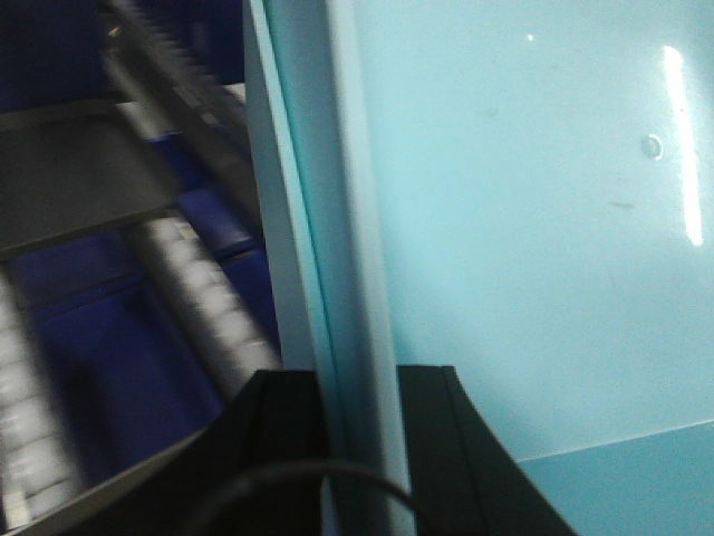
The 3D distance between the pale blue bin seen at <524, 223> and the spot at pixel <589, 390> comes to six centimetres.
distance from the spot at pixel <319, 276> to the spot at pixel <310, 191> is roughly two centimetres
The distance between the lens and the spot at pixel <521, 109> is twenty centimetres.
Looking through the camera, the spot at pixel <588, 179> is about twenty-one centimetres away.
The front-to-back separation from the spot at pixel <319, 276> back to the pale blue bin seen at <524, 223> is eight centimetres.
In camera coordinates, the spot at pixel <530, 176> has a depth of nineteen centimetres.
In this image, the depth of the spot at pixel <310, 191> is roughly twelve centimetres.
